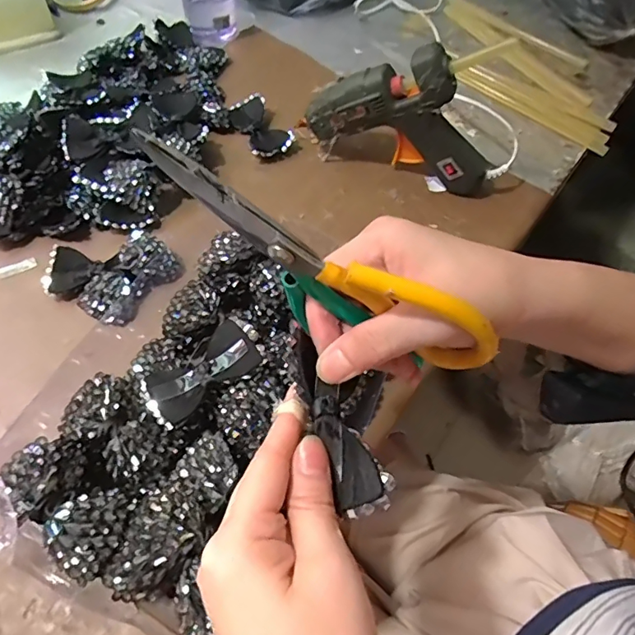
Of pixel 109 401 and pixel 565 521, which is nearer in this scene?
pixel 109 401

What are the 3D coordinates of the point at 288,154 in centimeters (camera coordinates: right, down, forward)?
(-3.4, -19.0, 55.9)

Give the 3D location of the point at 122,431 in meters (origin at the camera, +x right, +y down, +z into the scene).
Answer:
(-0.135, 0.079, 0.332)

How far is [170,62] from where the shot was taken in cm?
62.0

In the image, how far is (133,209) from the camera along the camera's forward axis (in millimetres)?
477

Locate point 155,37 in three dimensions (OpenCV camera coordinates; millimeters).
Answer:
(-207, -357, 611)

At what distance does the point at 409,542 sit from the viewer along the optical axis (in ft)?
1.650

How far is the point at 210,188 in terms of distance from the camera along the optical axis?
6.91 inches

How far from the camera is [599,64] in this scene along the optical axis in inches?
27.43

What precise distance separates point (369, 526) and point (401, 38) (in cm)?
67.6

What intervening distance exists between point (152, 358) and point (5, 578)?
178mm

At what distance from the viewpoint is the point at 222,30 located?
66.3 cm

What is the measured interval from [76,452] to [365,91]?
405 mm

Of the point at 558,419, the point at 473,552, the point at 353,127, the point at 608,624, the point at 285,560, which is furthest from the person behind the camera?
the point at 353,127

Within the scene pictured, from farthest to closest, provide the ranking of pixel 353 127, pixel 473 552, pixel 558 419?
pixel 353 127, pixel 473 552, pixel 558 419

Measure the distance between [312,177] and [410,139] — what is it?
0.114 metres

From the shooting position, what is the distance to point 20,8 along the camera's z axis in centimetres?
59.7

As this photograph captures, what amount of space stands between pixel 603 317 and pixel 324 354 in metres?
0.146

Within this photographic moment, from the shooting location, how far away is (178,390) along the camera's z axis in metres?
0.360

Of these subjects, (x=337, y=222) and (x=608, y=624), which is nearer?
(x=608, y=624)

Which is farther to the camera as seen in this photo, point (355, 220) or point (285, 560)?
point (355, 220)

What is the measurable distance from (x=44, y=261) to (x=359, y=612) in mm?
430

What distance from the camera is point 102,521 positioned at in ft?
0.971
